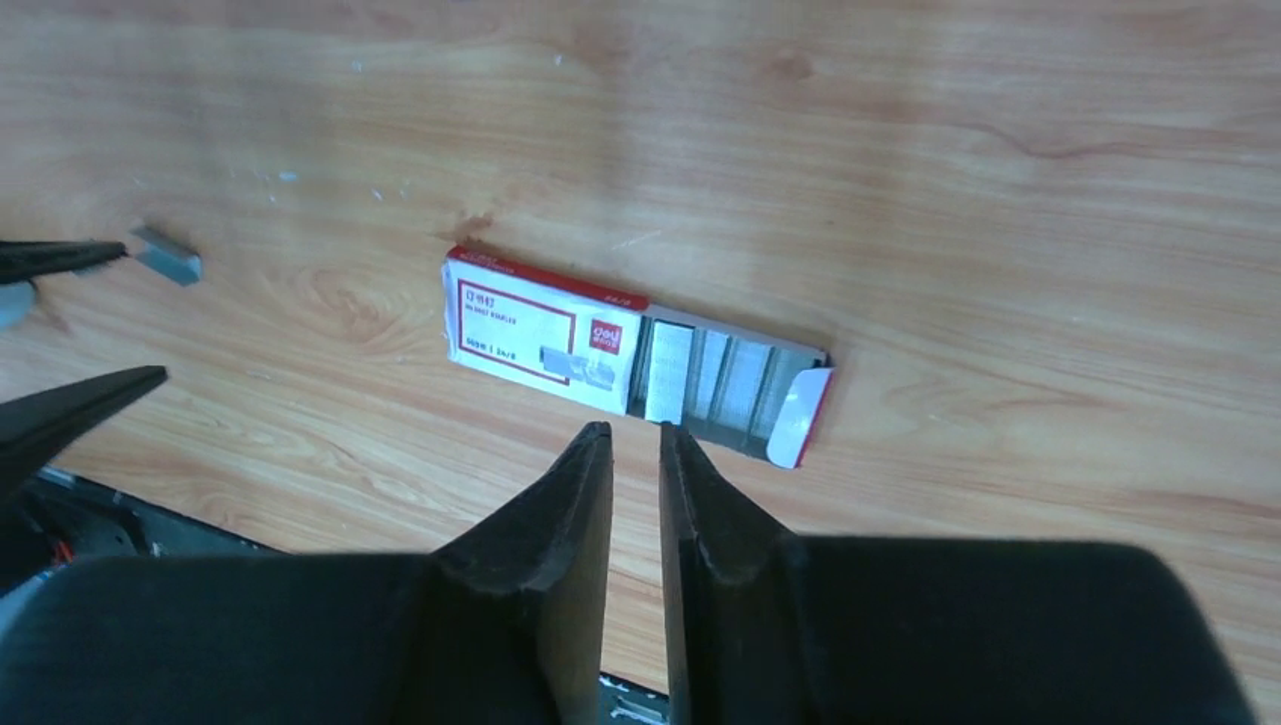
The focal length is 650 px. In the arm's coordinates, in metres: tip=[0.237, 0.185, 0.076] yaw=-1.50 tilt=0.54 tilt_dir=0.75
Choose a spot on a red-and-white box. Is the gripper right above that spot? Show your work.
Red-and-white box: pixel (546, 333)
Spot straight below the gripper: (678, 343)
Error right in the image ≈ -0.043 m
Error up in the image ≈ -0.002 m
Image right, in the arm's axes = (cos(yaw), sin(yaw)) = (cos(-1.50), sin(-1.50)) = (0.071, -0.997)
Image up, in the arm's axes = (-sin(yaw), cos(yaw)) = (0.997, 0.071)
Move = error right × image right + error up × image up = -0.043 × (0.071, -0.997) + (-0.002) × (0.997, 0.071) = (-0.005, 0.043) m
Target = tip + move = (0.237, 0.185) + (-0.005, 0.043) = (0.232, 0.228) m
Distance to move = √((-0.005)² + 0.043²) = 0.043 m
Lined up (within 0.02 m)? 0.043 ≥ 0.02, so no
